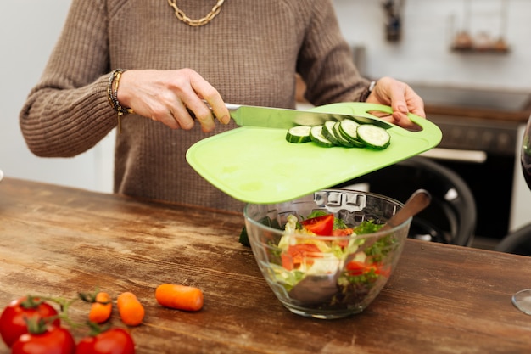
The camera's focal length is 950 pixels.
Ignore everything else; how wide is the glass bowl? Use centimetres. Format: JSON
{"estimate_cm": 17.6}
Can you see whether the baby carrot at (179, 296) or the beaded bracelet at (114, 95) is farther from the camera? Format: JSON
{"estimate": "beaded bracelet"}
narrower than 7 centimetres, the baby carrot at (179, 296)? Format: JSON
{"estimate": true}
